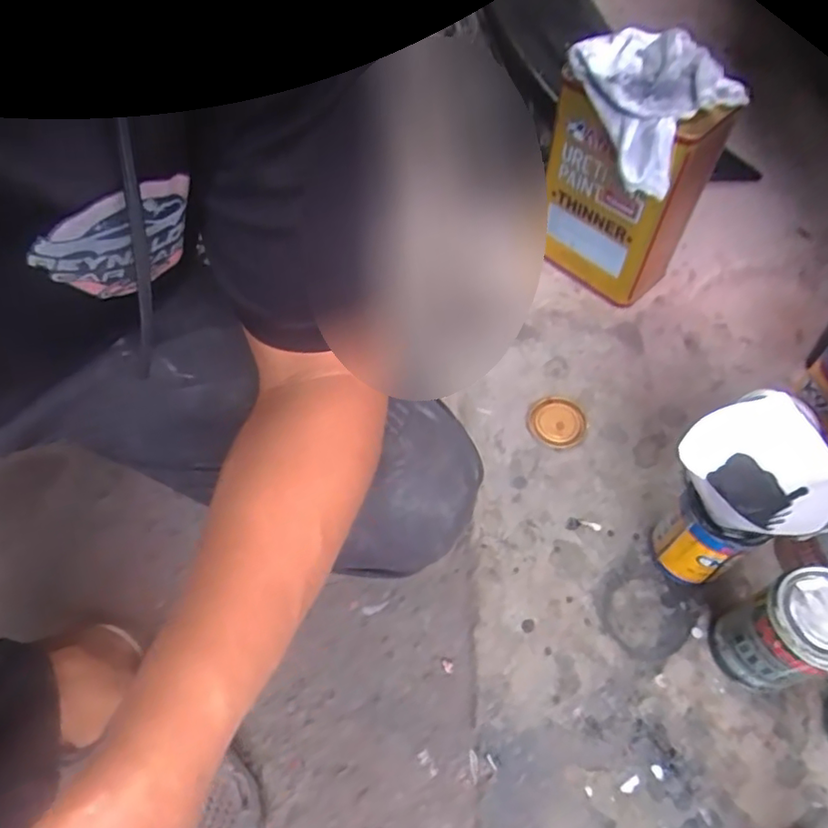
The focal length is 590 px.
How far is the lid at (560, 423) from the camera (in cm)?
67.9
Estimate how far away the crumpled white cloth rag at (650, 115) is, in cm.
58.7
